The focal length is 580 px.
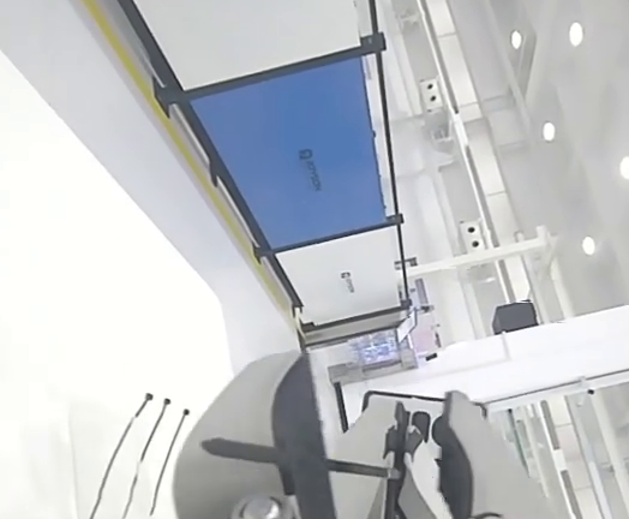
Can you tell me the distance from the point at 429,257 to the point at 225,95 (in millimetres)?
3303

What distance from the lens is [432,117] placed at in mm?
5772

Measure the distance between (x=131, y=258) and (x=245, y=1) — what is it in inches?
69.47

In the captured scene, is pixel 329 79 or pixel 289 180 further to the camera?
pixel 289 180

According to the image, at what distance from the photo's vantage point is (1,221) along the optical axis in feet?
1.238

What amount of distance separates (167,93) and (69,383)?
84.60 inches

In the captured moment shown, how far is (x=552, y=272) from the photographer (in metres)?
5.445

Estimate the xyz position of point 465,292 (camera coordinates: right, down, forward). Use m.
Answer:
(1.473, 0.317, 5.238)

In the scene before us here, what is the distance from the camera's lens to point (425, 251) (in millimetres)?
5354

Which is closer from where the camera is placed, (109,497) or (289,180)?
(109,497)

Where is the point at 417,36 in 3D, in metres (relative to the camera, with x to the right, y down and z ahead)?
(1.056, -2.127, 5.978)

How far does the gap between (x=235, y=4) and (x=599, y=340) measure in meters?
2.530

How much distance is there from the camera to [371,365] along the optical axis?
448.0 centimetres

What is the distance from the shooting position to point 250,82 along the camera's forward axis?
2.389m

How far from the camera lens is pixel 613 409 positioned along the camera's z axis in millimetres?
4485

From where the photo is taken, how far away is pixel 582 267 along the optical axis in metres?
5.052

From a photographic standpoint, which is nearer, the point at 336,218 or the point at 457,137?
the point at 336,218
